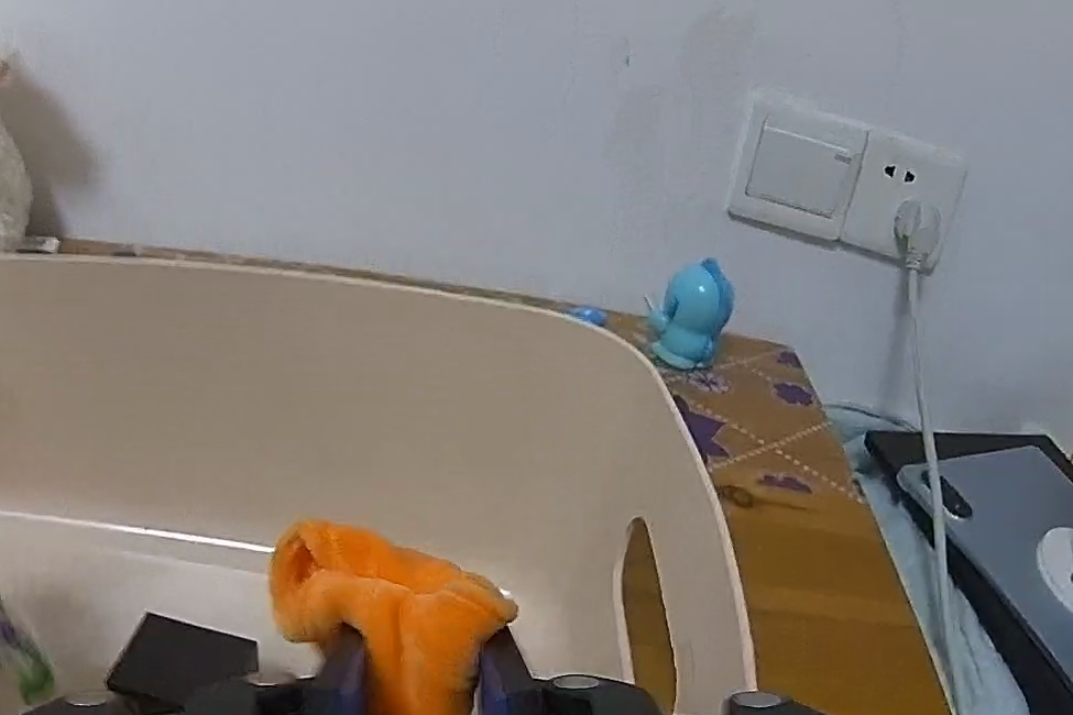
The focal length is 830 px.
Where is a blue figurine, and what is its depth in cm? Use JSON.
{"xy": [694, 312], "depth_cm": 49.9}
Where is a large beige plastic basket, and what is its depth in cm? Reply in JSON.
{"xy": [126, 426], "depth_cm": 30.6}
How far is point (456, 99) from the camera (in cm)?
52.2
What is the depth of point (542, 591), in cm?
30.4
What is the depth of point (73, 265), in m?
0.273
